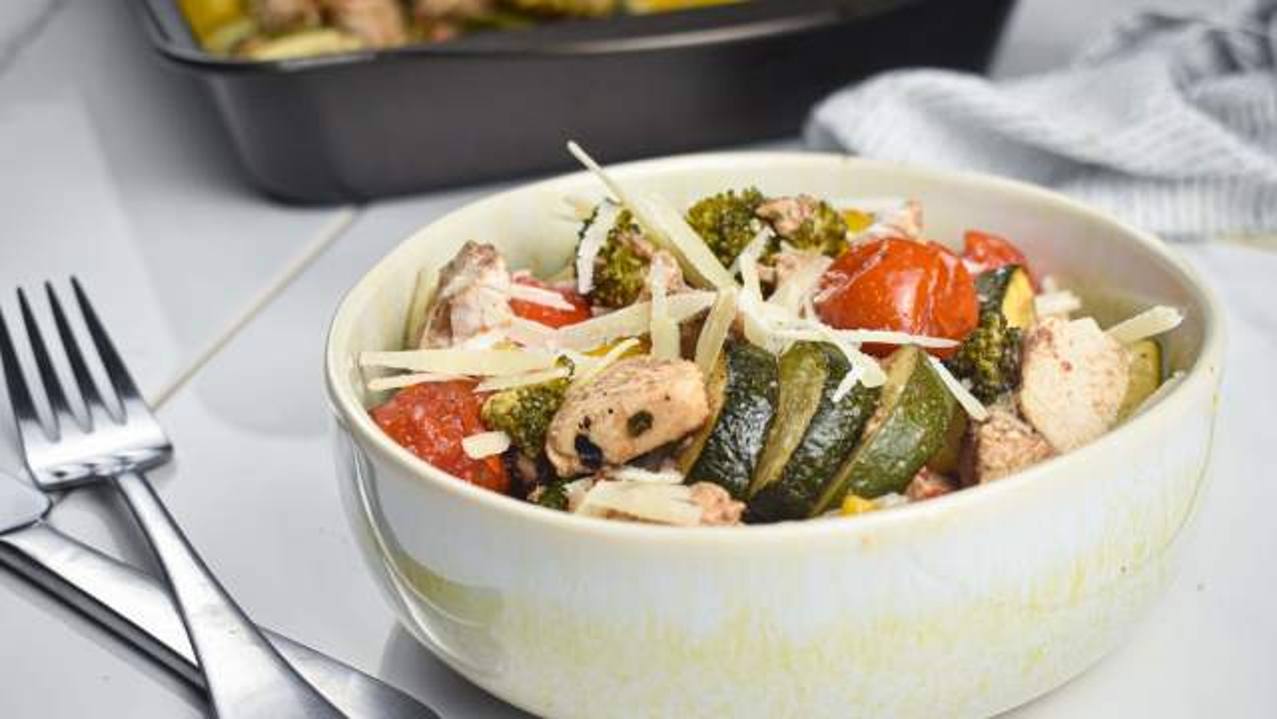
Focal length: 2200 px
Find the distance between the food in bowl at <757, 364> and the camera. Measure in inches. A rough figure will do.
That's 15 inches.
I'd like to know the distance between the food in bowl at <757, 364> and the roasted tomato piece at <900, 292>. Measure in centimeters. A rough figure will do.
Approximately 4 centimeters.
